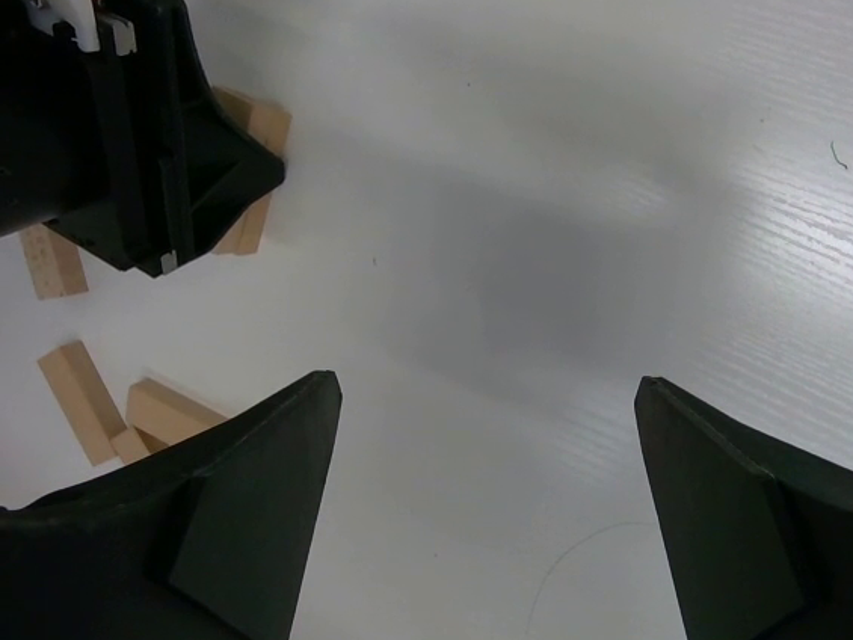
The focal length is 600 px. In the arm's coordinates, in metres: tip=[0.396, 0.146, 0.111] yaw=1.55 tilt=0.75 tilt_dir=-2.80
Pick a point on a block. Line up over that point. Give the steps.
Block: at (68, 369)
Going straight down, the gripper lands at: (573, 308)
Offset right in the image: about -0.304 m
Offset up in the image: about -0.049 m
Image right, in the arm's axes = (cos(yaw), sin(yaw)) = (cos(1.55), sin(1.55)) = (0.021, 1.000)
Image up, in the arm's axes = (-sin(yaw), cos(yaw)) = (-1.000, 0.021)
Move = offset right * image right + offset up * image up = -0.304 * (0.021, 1.000) + (-0.049) * (-1.000, 0.021) = (0.043, -0.305) m
New position = tip + move = (0.396, 0.146) + (0.043, -0.305) = (0.439, -0.159) m
Length of the move = sqrt(0.043^2 + (-0.305)^2) = 0.308 m
Already lined up (within 0.02 m)? 0.308 >= 0.02, so no
